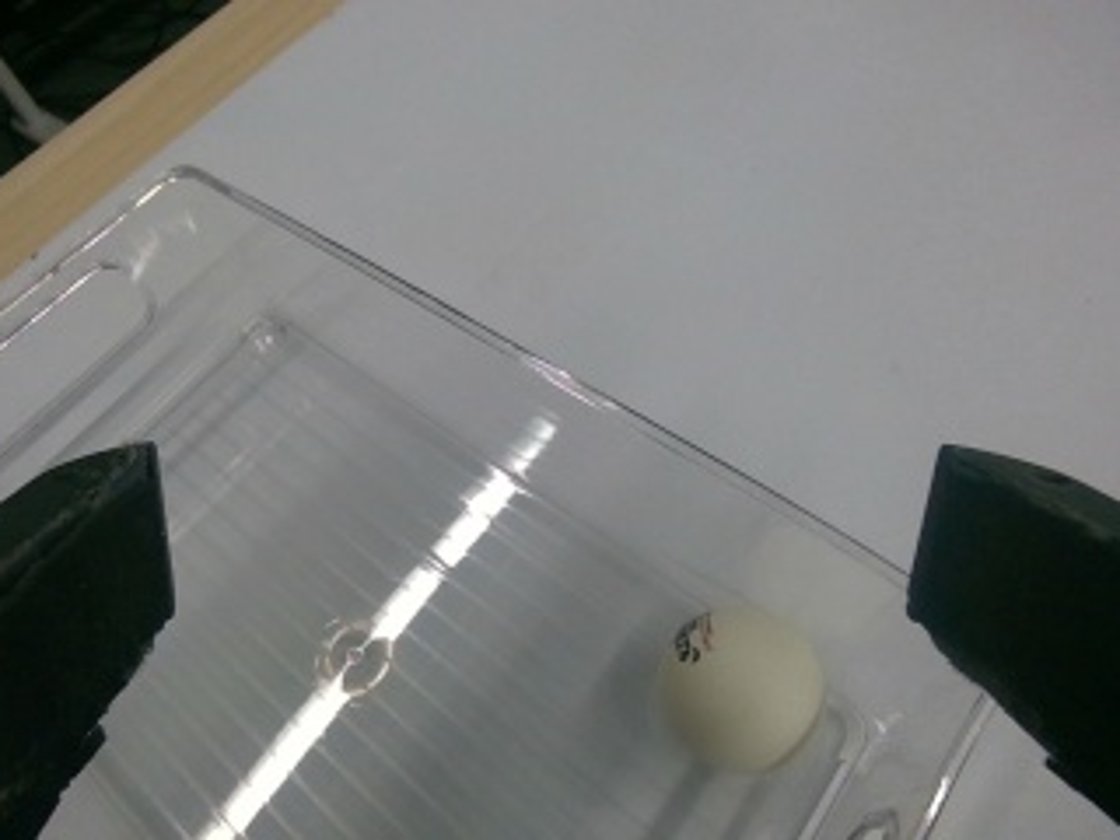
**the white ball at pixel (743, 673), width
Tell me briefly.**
Best guess: 3.6 cm.

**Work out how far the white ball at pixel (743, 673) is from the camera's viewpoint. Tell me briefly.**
Somewhere near 17.9 cm.

